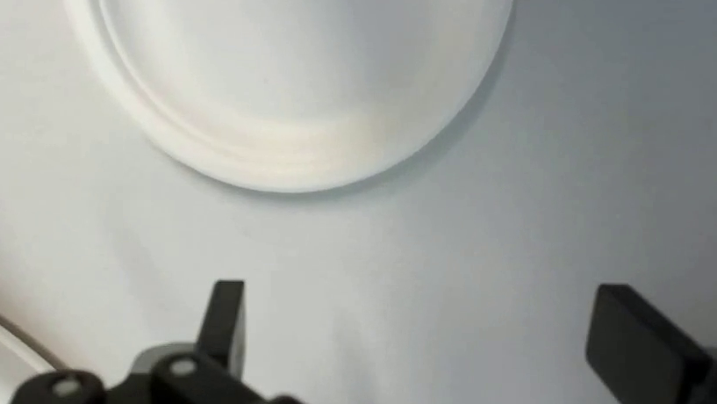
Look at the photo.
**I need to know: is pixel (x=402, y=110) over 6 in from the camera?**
Yep

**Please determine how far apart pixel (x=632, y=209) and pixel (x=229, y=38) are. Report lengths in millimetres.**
Around 166 mm

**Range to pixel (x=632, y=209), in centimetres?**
Around 26.0 cm

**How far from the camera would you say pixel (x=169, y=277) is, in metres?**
Around 0.272 m

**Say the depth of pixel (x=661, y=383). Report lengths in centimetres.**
Around 13.5 cm

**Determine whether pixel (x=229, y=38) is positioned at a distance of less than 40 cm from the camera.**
Yep

